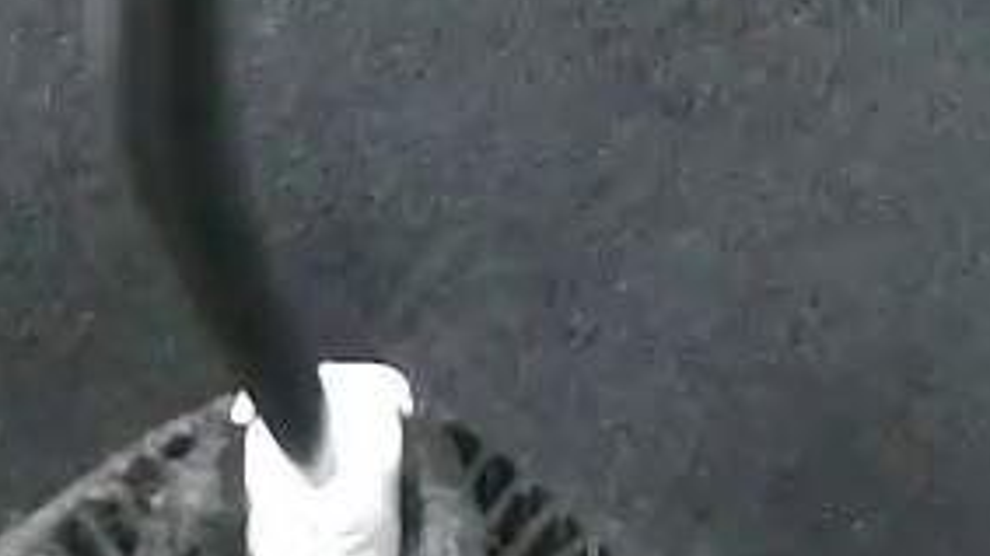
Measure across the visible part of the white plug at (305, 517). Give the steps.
Actual span: about 1.2 cm
Endpoints: (250, 517), (400, 517)
Span in pixels = 400 - 250 = 150 px
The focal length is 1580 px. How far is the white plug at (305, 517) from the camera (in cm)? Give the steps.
Depth = focal length * actual span / span in pixels = 1580 * 1.2 / 150 = 12.6 cm
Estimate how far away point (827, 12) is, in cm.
23.3
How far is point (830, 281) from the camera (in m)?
0.23
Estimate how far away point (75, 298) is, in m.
0.22
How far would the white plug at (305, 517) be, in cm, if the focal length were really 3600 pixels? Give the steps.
Depth = focal length * actual span / span in pixels = 3600 * 1.2 / 150 = 28.8 cm
